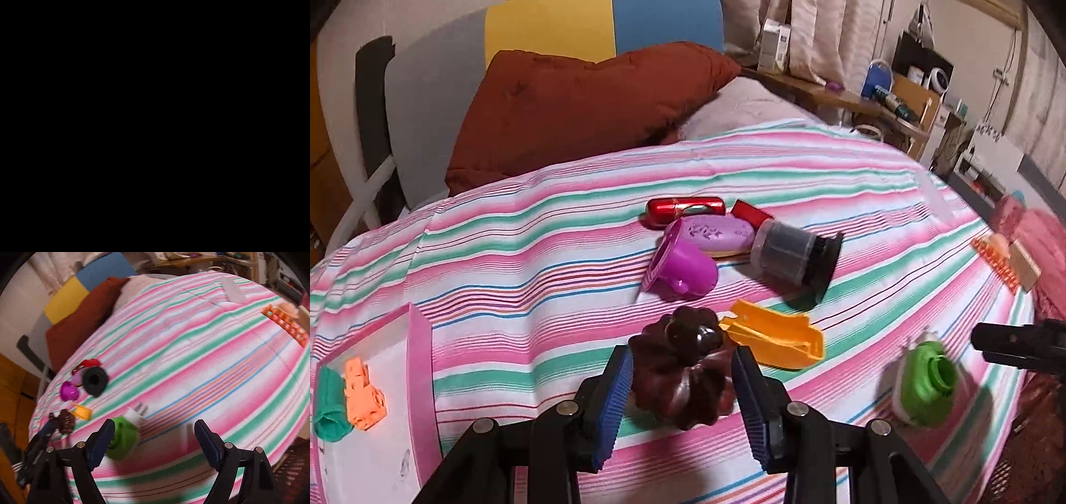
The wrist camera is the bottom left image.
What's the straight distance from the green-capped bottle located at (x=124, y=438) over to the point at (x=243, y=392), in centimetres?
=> roughly 16.7 cm
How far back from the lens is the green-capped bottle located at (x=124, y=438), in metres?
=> Its depth is about 0.134 m.
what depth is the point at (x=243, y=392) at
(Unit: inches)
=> Around 5.1 in.
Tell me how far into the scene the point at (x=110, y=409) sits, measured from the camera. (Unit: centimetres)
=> That's 20.5 cm.
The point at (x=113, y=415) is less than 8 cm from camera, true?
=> No
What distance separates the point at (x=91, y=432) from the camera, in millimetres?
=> It's about 201 mm away.
